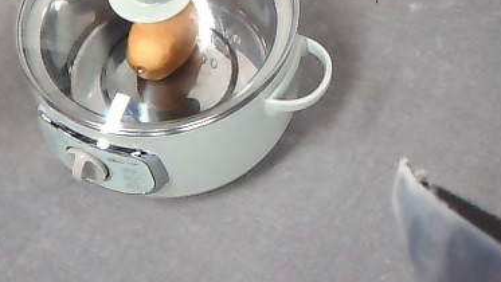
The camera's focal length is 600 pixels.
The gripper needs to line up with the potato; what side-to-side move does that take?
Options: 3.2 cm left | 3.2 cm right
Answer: 3.2 cm left
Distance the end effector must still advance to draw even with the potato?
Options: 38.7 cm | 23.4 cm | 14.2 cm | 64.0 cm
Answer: 38.7 cm
